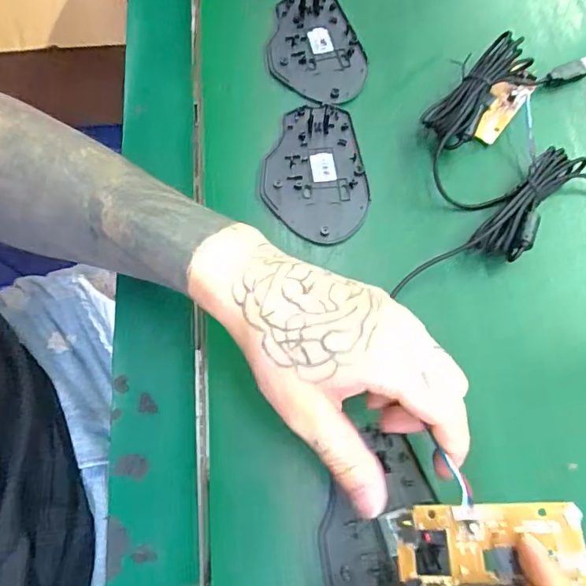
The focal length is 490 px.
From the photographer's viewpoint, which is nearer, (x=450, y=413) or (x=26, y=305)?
(x=450, y=413)

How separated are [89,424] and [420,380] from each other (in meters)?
0.28

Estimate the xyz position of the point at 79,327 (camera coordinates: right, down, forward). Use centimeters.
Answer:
(-19.0, 3.0, 43.8)

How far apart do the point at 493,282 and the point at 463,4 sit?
249 millimetres

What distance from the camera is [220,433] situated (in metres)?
0.33

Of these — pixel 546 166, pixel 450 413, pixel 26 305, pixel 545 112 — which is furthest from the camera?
pixel 26 305

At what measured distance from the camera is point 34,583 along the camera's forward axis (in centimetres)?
32.5

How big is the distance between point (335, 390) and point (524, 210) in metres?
0.20

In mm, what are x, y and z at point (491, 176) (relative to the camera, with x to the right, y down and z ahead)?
(143, -84, 357)

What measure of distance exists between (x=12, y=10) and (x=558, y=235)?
638 mm

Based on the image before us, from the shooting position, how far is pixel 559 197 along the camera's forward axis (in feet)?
1.19

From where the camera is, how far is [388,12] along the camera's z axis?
1.361 feet

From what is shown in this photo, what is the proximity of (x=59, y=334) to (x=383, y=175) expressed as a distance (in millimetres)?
300

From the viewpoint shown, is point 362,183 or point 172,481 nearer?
point 172,481

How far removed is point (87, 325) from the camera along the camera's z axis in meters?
0.44

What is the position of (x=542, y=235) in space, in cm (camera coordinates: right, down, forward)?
(17.9, -4.1, 35.4)

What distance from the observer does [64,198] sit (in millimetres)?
258

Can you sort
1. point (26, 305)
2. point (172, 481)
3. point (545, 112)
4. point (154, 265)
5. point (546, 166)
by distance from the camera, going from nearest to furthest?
point (154, 265) → point (172, 481) → point (546, 166) → point (545, 112) → point (26, 305)

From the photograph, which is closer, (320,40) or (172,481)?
(172,481)

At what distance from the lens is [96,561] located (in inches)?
14.71

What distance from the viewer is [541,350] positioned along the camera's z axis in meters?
0.34

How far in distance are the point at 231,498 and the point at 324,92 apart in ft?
0.99

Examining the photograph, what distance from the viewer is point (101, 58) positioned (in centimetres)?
53.4
